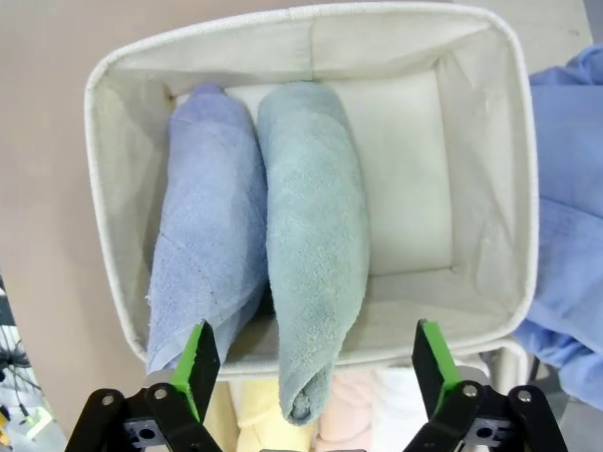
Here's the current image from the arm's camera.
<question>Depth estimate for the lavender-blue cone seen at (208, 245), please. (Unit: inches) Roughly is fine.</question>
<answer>9</answer>
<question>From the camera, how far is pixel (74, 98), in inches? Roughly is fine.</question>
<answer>13</answer>
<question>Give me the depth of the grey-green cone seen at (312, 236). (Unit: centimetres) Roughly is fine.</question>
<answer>20</answer>
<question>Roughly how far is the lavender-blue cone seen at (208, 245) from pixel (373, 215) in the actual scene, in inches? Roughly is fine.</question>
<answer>7</answer>
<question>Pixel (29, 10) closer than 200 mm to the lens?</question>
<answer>no</answer>
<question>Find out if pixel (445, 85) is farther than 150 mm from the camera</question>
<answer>yes</answer>
